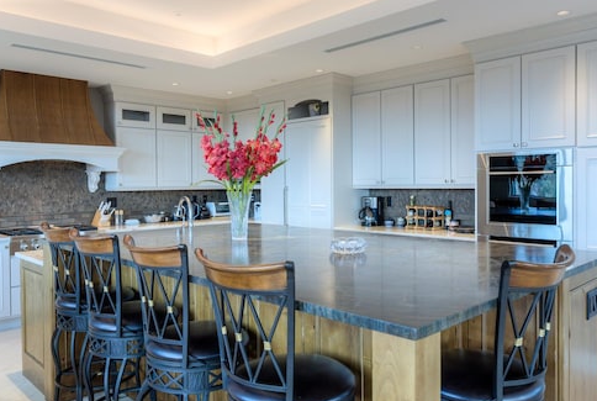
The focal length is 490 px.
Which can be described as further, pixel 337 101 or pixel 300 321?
pixel 337 101

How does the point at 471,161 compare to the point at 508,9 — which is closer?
the point at 508,9

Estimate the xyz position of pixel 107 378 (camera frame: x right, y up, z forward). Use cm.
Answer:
(-90, -84, 226)

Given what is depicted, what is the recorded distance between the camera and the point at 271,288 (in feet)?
4.52

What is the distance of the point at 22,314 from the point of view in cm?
338

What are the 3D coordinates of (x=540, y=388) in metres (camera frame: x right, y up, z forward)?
(0.76, -0.59, 1.53)

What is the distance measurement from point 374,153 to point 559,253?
3.49 m

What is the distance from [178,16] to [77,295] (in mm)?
2871

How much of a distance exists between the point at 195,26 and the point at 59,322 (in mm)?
3086

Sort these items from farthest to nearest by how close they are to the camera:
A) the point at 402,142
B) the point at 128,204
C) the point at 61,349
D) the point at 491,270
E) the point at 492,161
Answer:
the point at 128,204
the point at 402,142
the point at 492,161
the point at 61,349
the point at 491,270

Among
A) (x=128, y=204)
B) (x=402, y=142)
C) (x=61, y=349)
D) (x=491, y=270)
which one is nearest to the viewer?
(x=491, y=270)

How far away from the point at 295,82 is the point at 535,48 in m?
2.55

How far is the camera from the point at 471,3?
318cm

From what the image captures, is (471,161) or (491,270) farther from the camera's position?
(471,161)

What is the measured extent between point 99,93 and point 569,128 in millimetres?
4887

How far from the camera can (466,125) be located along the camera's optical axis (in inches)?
178

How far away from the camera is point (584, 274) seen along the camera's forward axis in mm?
1991

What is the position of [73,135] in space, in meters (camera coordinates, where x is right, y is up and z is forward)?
(-2.39, 0.69, 5.12)

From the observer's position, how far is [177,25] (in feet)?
15.1

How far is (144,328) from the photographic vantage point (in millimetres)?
1989

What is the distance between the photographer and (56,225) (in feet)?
17.4

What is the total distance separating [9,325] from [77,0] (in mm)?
3074

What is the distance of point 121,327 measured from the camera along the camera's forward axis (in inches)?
86.1
